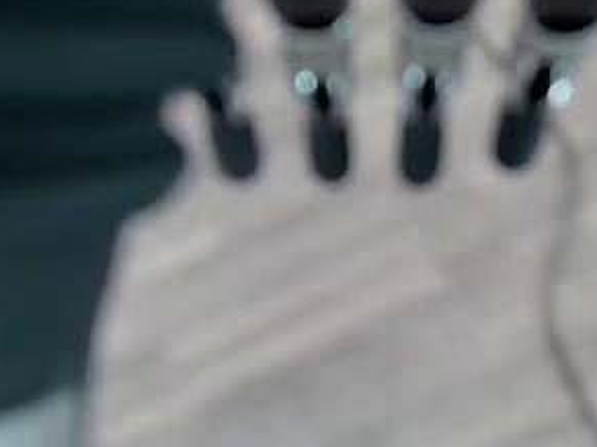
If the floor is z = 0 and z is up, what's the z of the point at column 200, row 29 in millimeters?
550 mm.
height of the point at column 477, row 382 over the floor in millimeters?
0 mm.
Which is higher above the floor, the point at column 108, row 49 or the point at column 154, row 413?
The point at column 108, row 49.
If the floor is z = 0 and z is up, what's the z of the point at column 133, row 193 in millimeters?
537 mm.
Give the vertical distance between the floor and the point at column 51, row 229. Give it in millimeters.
538 mm.
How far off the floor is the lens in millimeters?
599 mm.
